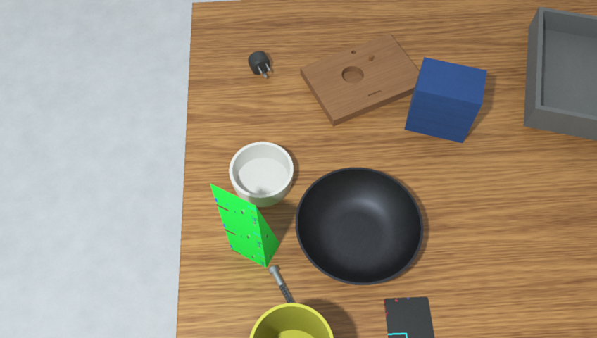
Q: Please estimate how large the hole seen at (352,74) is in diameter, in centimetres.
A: 3.3
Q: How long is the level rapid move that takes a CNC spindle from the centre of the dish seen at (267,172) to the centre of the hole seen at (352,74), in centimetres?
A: 21.5
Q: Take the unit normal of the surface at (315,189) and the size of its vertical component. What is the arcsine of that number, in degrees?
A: 28
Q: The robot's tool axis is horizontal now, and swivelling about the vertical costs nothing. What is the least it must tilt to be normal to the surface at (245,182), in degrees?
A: 90
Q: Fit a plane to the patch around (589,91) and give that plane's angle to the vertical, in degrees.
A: 90
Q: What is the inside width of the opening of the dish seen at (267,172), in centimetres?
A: 7.6
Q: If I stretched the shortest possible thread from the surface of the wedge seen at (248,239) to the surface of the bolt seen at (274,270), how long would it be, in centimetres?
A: 0.5
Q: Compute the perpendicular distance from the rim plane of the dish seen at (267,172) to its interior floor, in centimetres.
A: 3.1
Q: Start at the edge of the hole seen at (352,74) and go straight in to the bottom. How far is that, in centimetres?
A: 1.2
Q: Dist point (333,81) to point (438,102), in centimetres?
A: 16.7
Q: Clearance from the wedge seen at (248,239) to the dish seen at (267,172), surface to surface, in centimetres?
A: 3.1
